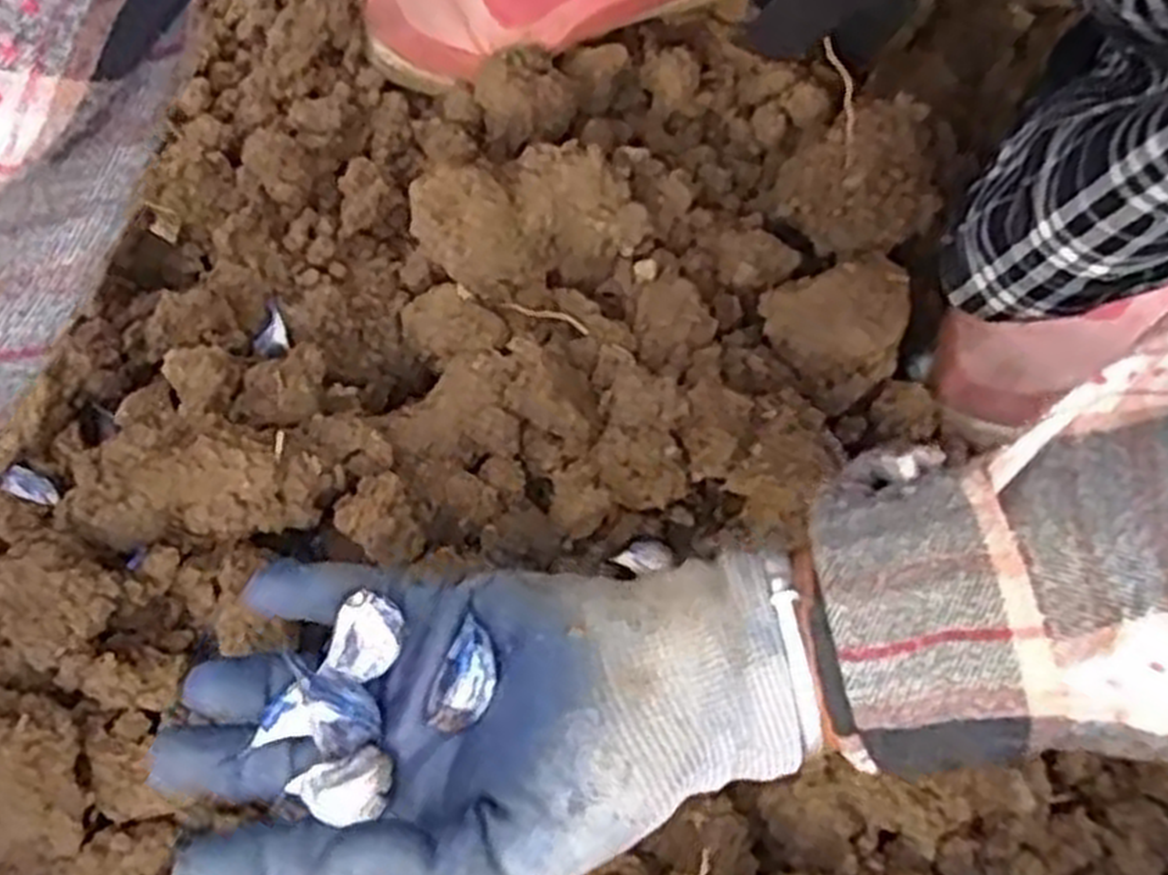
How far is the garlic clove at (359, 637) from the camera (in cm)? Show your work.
Opposite edges: (385, 596), (356, 683)
Real size ≈ 2.7 cm
Size in pixels = √((385 − 356)² + (683 − 596)²) = 92 px
Focal length ≈ 1040 px
Distance from the camera = focal length × real size ÷ size in pixels = 1040 × 2.7 ÷ 92 = 30.5 cm
